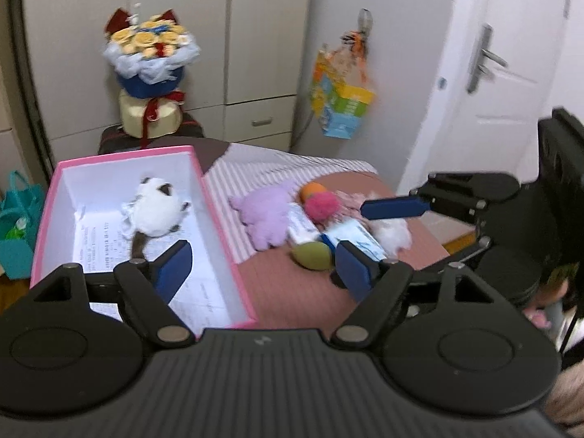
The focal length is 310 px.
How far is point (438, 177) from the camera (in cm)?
21.5
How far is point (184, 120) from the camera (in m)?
0.988
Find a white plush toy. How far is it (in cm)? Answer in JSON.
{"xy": [156, 212], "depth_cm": 38.6}
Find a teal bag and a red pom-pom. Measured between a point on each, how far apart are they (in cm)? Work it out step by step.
Teal bag: pixel (13, 253), depth ~ 68.6 cm
Red pom-pom: pixel (322, 205), depth ~ 44.4 cm
Gap in the image plane ~ 87.7 cm
Depth gap = 68.6 - 44.4 = 24.2 cm
Distance = sqrt(gap in the image plane**2 + depth gap**2) = sqrt(87.7**2 + 24.2**2) = 91.0 cm
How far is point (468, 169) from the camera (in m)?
0.968
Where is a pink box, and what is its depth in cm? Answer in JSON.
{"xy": [88, 192], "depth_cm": 40.6}
